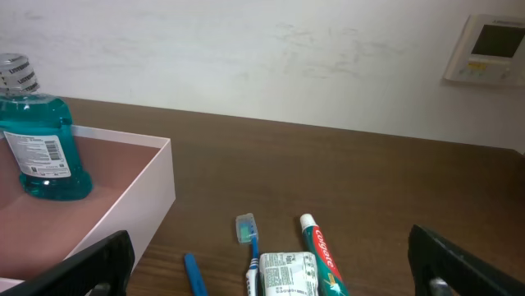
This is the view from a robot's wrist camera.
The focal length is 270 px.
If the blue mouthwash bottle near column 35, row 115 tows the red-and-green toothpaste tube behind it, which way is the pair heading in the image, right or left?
left
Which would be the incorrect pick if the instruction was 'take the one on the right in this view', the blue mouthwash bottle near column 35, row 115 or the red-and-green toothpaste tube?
the blue mouthwash bottle
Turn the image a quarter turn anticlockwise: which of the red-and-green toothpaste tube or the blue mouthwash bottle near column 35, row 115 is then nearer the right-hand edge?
the red-and-green toothpaste tube
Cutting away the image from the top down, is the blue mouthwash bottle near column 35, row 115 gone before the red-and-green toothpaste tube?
yes
